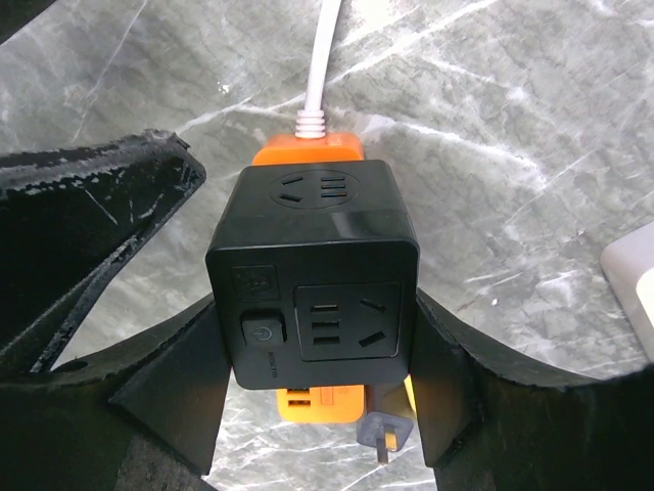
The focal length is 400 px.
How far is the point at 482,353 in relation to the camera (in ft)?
0.272

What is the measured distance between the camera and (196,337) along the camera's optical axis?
0.103 metres

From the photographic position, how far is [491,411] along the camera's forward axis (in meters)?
0.063

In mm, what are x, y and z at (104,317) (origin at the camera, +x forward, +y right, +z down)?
(246, -142, 46)

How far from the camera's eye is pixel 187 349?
0.320 ft

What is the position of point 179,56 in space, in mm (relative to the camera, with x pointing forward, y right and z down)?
(183, -71, -85)

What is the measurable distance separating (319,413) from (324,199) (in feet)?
0.431

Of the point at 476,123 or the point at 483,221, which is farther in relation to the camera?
the point at 483,221

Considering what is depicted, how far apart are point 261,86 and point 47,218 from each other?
5.66 inches

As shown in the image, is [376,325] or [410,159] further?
[410,159]

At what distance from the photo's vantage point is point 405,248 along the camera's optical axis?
0.109 metres

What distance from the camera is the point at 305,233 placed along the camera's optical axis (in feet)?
0.368

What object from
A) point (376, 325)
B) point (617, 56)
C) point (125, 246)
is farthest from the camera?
point (617, 56)

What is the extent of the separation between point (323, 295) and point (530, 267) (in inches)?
5.99

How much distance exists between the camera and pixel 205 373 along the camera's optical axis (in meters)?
0.110

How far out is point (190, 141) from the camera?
0.199m

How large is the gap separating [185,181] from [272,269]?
0.042 m

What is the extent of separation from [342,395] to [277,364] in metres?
0.090

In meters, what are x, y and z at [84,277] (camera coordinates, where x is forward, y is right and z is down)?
(0.075, -0.047, 0.006)

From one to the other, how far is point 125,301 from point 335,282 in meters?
0.180

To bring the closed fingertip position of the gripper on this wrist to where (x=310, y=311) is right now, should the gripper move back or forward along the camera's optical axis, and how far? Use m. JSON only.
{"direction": "back", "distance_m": 0.030}

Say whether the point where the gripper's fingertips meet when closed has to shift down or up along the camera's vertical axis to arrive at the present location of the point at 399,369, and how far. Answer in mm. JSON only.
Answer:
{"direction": "down", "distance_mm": 23}

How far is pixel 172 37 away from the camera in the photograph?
0.180m

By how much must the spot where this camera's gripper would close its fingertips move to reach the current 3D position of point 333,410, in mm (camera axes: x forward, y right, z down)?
(61, 5, 69)

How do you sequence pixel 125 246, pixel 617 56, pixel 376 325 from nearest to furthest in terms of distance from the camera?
pixel 125 246 → pixel 376 325 → pixel 617 56

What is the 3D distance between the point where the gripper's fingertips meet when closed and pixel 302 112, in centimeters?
8.5
